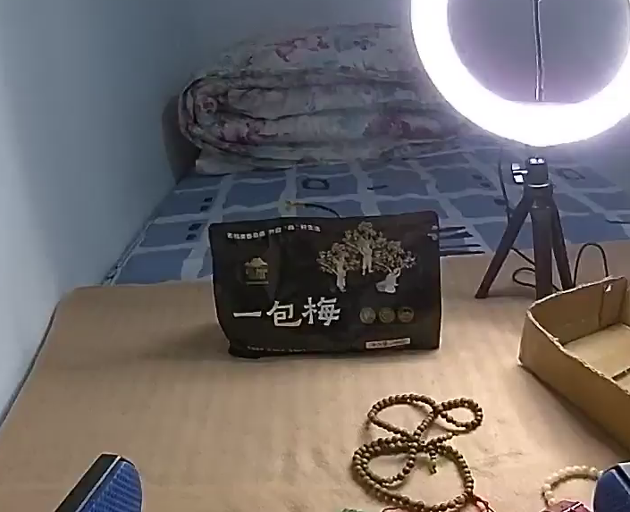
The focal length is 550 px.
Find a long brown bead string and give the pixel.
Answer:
[413,458]

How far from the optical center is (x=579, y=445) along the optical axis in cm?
41.2

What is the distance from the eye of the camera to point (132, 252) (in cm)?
94.5

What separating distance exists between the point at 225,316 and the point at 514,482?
33.3 cm

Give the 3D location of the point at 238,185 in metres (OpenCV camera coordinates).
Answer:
(-0.174, -0.160, 1.233)

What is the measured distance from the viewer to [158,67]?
4.017 ft

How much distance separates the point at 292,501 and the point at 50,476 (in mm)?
228

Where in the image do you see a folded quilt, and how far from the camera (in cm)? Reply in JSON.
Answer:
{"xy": [306, 97], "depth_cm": 125.8}

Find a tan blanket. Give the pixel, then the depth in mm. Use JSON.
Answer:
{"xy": [200, 458], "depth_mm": 449}

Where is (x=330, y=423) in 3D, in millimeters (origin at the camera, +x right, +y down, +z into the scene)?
(13, 150, 482)

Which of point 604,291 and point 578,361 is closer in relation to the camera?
point 578,361

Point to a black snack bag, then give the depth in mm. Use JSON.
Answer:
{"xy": [328, 296], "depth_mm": 566}

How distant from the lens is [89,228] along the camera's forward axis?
0.830 metres

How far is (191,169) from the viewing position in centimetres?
142.3

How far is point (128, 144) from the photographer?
40.16 inches

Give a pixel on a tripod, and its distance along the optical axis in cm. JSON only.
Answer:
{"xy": [541, 217], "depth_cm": 55.6}

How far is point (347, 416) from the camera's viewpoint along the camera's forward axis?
1.601 ft

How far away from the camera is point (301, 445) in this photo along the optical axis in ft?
1.497

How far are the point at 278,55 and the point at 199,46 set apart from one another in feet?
1.857

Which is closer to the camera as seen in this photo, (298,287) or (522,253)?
(298,287)

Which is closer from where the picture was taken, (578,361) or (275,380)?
(578,361)

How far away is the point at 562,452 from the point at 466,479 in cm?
9.2
